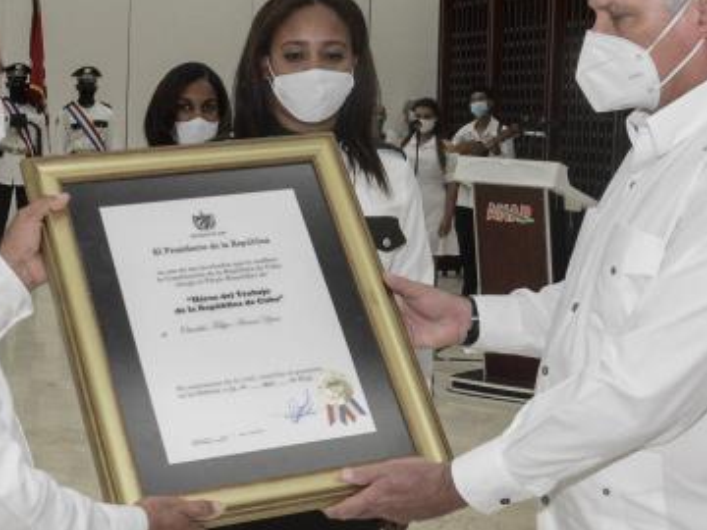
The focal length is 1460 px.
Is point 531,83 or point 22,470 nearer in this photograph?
point 22,470

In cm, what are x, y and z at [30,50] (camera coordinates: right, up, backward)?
(-280, 186, -1272)

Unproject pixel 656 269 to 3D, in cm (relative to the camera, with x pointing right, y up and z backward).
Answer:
(37, -1, -175)

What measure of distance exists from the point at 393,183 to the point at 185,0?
11550 mm

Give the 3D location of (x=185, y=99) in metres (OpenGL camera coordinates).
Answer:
(-0.39, 0.38, -3.38)

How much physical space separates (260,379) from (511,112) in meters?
10.5

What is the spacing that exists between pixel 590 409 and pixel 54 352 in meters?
6.81

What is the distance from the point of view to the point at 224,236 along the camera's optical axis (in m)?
2.03

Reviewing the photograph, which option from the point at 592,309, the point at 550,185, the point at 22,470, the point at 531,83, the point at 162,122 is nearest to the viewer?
the point at 22,470

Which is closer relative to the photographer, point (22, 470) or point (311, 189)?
point (22, 470)

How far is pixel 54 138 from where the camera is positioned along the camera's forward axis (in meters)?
13.1

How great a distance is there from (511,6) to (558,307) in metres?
10.5

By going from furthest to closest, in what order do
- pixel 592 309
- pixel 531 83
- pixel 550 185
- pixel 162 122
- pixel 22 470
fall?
1. pixel 531 83
2. pixel 550 185
3. pixel 162 122
4. pixel 592 309
5. pixel 22 470

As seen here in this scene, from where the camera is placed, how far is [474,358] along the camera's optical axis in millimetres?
8416

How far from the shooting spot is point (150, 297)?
6.36ft

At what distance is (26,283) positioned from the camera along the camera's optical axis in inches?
83.7

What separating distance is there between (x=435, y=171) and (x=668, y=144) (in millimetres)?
9140

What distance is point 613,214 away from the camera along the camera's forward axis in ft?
6.16

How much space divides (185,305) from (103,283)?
11 cm

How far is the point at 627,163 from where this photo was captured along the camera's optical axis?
6.44 feet

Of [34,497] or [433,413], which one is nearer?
[34,497]

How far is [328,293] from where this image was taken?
2041 mm

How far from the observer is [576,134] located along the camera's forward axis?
11188 mm
